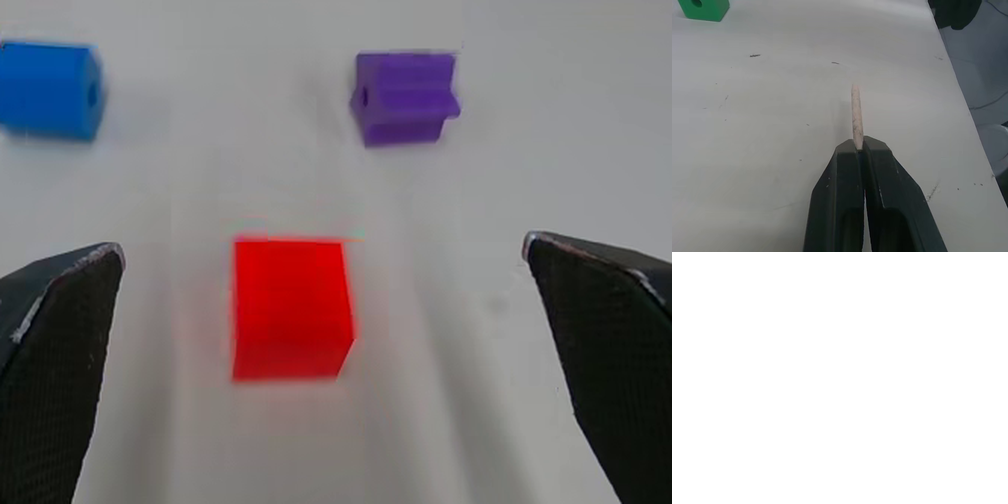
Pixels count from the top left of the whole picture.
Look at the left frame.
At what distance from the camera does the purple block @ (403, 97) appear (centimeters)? Roughly 21.1 centimeters.
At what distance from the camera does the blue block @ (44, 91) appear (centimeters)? Roughly 19.7 centimeters.
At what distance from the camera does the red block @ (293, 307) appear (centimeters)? Roughly 15.2 centimeters.
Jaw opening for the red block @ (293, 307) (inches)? Roughly 1.2 inches.
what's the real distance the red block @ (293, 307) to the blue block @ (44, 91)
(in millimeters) Roughly 113 millimeters.
